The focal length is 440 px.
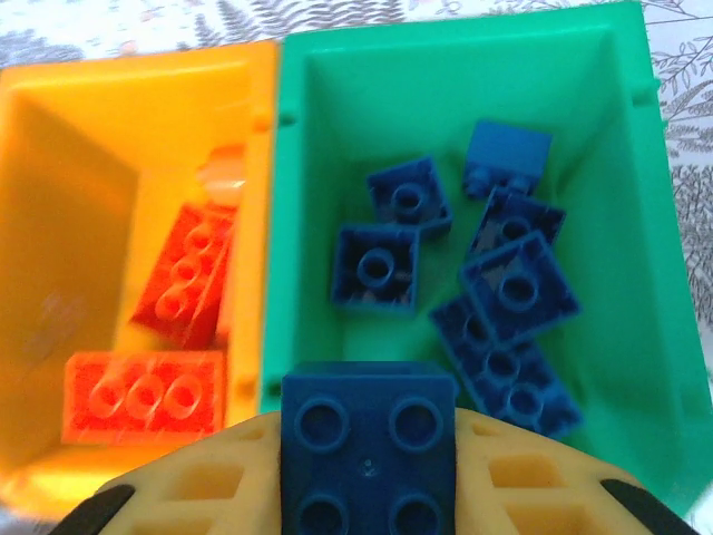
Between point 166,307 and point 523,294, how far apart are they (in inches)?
6.06

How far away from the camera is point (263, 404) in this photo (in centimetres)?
12.6

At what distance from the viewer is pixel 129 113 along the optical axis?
18.5 centimetres

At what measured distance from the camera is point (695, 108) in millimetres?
204

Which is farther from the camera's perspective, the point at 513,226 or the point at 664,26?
the point at 664,26

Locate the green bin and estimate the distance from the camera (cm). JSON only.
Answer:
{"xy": [624, 167], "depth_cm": 13.2}

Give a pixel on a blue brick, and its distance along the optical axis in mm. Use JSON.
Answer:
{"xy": [368, 446], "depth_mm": 74}

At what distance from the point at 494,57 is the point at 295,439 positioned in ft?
0.46

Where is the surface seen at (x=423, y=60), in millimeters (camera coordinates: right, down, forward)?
(23, -73, 152)

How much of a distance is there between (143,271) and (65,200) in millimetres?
51

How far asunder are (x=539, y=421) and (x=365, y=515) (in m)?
0.11

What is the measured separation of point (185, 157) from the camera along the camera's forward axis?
0.724 ft

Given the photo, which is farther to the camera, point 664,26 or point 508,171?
point 664,26

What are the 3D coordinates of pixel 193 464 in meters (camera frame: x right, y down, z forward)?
(-0.027, 0.032, 0.070)

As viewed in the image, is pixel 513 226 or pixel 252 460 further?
pixel 513 226

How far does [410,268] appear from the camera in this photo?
0.17 m

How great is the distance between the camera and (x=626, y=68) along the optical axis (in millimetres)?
133

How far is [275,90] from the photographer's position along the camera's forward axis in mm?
152

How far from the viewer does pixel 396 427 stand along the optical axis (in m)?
0.07
